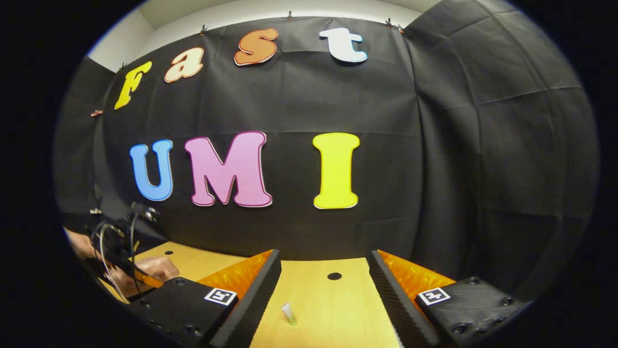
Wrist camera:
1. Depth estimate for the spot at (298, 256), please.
72.1 cm
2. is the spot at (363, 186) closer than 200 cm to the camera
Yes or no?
yes
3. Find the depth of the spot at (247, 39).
62.1 cm
